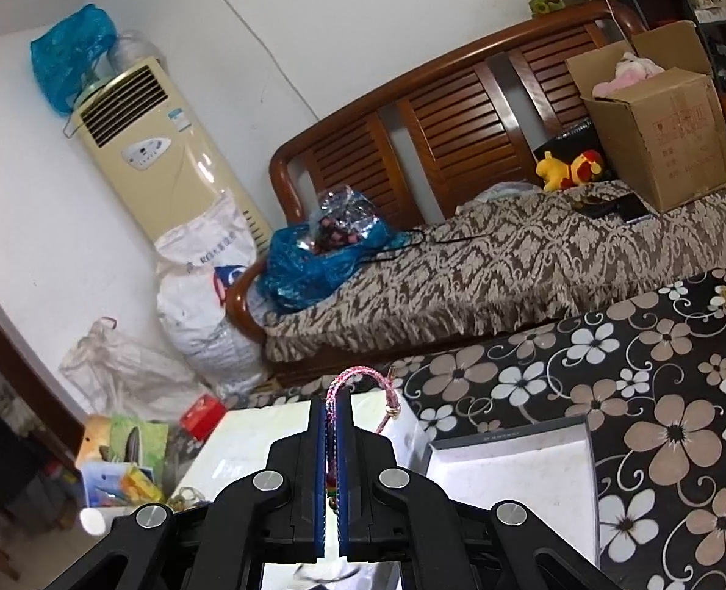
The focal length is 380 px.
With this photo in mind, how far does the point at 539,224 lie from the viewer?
921 millimetres

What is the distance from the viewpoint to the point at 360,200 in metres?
1.374

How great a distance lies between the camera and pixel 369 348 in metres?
1.006

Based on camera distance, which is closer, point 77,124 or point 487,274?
point 487,274

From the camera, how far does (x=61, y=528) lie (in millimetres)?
1394

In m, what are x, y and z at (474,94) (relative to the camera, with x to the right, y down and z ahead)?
(0.403, -0.704, 1.145)

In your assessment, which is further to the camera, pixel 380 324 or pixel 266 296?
pixel 266 296

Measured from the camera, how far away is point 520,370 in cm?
43.4

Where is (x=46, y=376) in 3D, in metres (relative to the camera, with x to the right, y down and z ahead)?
(-1.225, 0.302, 1.052)

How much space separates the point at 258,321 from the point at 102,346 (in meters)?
0.577

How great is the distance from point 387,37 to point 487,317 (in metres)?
1.141

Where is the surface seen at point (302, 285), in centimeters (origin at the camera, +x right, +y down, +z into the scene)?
(-19.9, -3.1, 124.0)

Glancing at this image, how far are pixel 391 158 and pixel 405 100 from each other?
0.769ft

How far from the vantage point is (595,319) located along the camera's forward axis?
0.425 m

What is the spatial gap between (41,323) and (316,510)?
1.545 metres

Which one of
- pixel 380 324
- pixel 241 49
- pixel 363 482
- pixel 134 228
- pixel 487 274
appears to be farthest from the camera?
pixel 134 228

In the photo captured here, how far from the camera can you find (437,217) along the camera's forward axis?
1.392 metres

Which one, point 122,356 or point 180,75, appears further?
point 180,75

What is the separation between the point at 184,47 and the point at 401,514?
77.00 inches

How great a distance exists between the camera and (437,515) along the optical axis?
0.214ft

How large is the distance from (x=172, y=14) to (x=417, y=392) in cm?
193.1

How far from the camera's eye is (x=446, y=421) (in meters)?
0.429

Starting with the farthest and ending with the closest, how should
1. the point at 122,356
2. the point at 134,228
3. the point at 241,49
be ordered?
the point at 134,228, the point at 241,49, the point at 122,356
